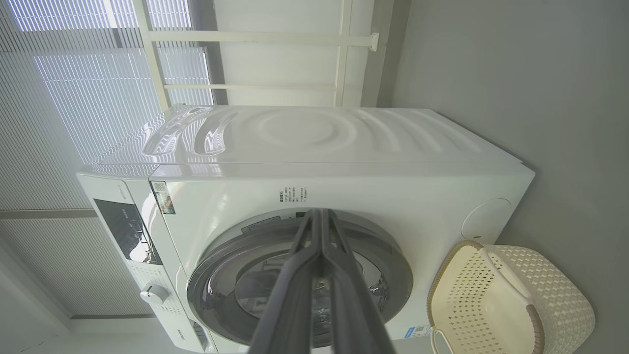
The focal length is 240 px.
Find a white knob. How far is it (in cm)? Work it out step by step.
Position in the image: (154, 295)
Endpoints: (144, 287), (164, 301)
Size in the image = √((164 − 144)² + (301 − 287)²) = 24 px
True size ≈ 5.3 cm
Distance from the camera = focal length × true size ÷ size in the image = 240 × 5.3 ÷ 24 = 53.0 cm
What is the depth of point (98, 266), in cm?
151.3
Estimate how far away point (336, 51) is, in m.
1.130
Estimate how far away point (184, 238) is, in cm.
44.4
